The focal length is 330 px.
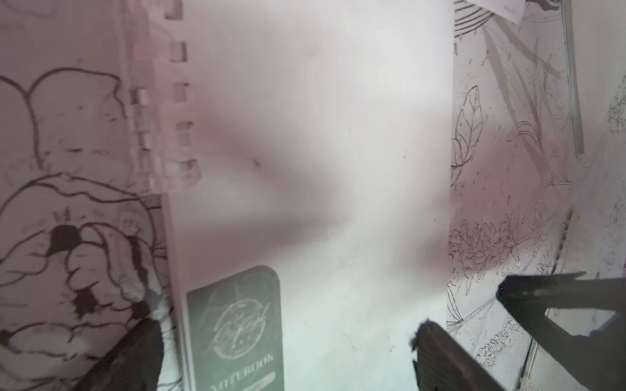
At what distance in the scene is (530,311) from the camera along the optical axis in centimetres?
17.4

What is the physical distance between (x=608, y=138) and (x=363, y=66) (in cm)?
40.6

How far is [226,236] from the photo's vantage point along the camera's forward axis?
0.350 feet

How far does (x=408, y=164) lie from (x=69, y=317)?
132mm

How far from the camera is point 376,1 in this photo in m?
0.122

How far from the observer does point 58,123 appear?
0.073m

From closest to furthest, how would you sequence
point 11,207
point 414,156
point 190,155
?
point 11,207
point 190,155
point 414,156

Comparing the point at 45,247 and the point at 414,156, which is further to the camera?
the point at 414,156

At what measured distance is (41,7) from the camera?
0.065 metres

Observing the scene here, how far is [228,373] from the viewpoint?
119mm

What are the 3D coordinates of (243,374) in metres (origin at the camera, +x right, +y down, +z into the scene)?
(-0.025, 0.058, 0.123)

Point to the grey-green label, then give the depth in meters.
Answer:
(238, 354), 0.120 meters

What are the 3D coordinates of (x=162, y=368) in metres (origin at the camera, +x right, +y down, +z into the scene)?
(-0.046, 0.048, 0.103)

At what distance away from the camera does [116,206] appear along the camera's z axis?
0.085 metres

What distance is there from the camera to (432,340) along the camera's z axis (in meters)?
0.098

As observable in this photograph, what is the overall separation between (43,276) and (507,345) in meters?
0.319

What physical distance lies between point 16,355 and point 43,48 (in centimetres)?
6.8

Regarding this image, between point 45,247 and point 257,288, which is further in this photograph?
point 257,288

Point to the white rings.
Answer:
(161, 82)
